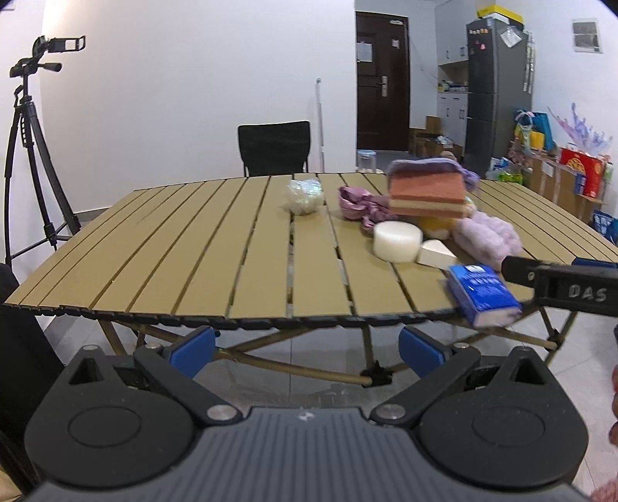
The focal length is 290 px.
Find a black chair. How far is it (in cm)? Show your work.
Position in the image: (274, 148)
Endpoints: (239, 151), (310, 146)
Apparent span = √((310 - 239)² + (151 - 146)²) = 71 px
True span ≈ 34.5 cm
Distance = focal length × true span / apparent span = 290 × 34.5 / 71 = 140.9 cm
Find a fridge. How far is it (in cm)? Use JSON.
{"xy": [496, 92], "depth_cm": 191.7}
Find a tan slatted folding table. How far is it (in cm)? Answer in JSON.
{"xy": [174, 251], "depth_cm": 37.6}
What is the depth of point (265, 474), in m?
0.040
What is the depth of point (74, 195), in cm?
177.3
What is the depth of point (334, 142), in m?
1.753
